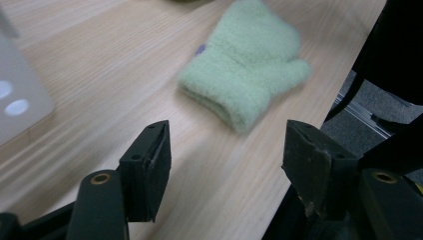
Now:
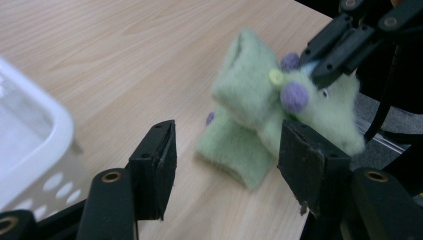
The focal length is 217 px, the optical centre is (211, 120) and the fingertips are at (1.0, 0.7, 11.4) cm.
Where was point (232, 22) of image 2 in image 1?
out of view
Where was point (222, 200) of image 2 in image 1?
[204, 142]
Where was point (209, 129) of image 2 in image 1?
[197, 60]
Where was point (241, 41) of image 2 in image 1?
out of view
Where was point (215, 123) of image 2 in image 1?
[206, 54]
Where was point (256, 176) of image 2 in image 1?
[247, 115]
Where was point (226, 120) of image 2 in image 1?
[219, 52]
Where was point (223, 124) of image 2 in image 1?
[215, 56]
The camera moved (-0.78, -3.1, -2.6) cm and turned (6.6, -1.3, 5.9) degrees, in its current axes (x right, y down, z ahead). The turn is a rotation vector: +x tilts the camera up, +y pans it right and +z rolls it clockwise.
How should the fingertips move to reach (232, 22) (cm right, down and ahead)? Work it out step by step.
Same point in image 1: out of view, so can't triangulate
Estimated depth ≈ 30.1 cm
Right of the camera = (x − centre x) × depth / focal length = (232 − 211) × 30.1 / 217 = 2.9 cm
Down from the camera = (y − centre y) × depth / focal length = (22 − 120) × 30.1 / 217 = -13.6 cm
Offset = (right, down, depth) − fingertips = (2.9, -13.6, 30.1) − (1.0, 0.7, 11.4) = (1.9, -14.3, 18.7) cm
If I closed now, would that point be between the fingertips? no
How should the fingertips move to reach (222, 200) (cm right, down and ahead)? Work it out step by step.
Same point in image 1: (204, 142)
Lens distortion: small
Corrected for the turn = (204, 142) rotated by (-6.6, 1.3, -5.9) degrees = (212, 168)
Disparity in y = 168 − 200 = -32 px
Pixels from centre = 168 − 120 = 48 px
Depth = (focal length × move down − pixels from centre × move ahead) / disparity = (217 × (-3.1) − 48 × (-2.6)) / (-32) = (-672.7 − (-124.8)) / (-32) = -547.9 / (-32) = 17.1 cm
Right of the camera = (x − centre x) × depth / focal length = (222 − 211) × 17.1 / 217 = 0.9 cm
Down from the camera = (y − centre y) × depth / focal length = (200 − 120) × 17.1 / 217 = 6.3 cm
Offset = (right, down, depth) − fingertips = (0.9, 6.3, 17.1) − (1.0, 0.7, 11.4) = (-0.1, 5.6, 5.7) cm
If I closed now, would that point be between the fingertips? no
